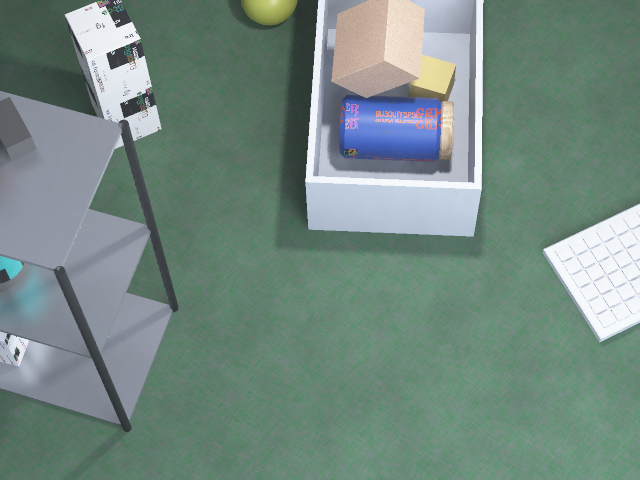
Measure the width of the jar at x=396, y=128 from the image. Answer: ~0.07 metres
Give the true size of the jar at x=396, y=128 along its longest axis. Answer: ~0.13 metres
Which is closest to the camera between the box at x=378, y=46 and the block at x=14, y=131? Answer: the block
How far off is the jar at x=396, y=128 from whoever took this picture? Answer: ~1.71 metres
